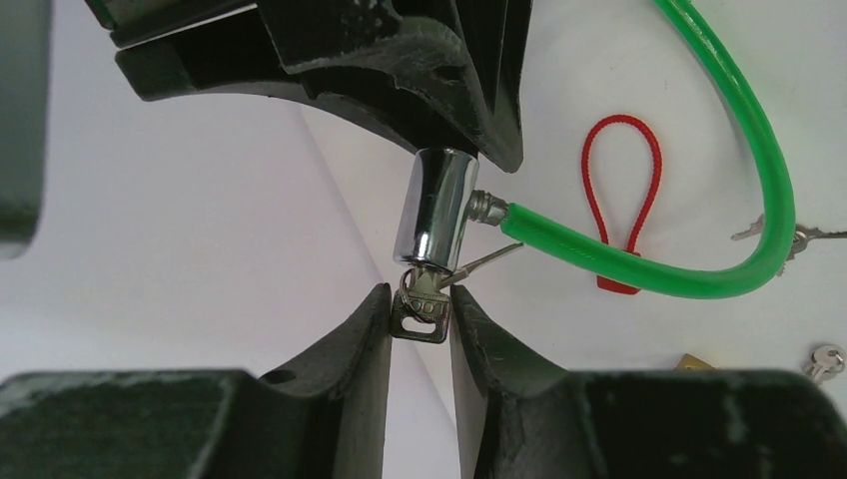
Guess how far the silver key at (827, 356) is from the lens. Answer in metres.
Approx. 0.271 m.

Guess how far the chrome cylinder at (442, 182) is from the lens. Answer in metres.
Approx. 0.139 m.

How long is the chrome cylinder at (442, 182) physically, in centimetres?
Approx. 4.0 cm.

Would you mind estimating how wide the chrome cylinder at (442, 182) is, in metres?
Approx. 0.020 m.

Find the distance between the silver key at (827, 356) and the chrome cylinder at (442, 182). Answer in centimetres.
Approx. 29.8 cm.

